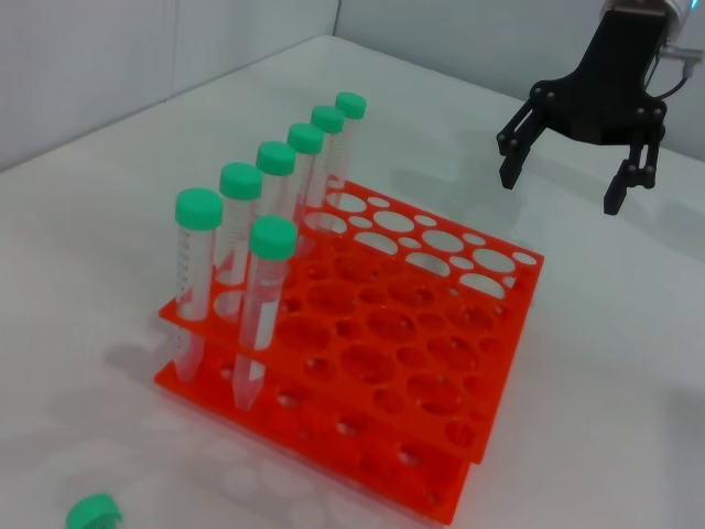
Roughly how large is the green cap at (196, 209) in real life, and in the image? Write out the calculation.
Actual size ≈ 2.0 cm
Edge pixels: (175, 209), (221, 209)
Size in the image = 221 - 175 = 46 px
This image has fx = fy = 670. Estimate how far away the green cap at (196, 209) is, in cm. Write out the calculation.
Depth = focal length · actual size / size in the image = 670 · 2.0 / 46 = 29.1 cm
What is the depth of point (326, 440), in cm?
34.6
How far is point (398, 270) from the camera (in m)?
0.419
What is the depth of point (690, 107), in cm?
85.1
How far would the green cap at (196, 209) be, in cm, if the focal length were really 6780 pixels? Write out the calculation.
Depth = focal length · actual size / size in the image = 6780 · 2.0 / 46 = 294.8 cm
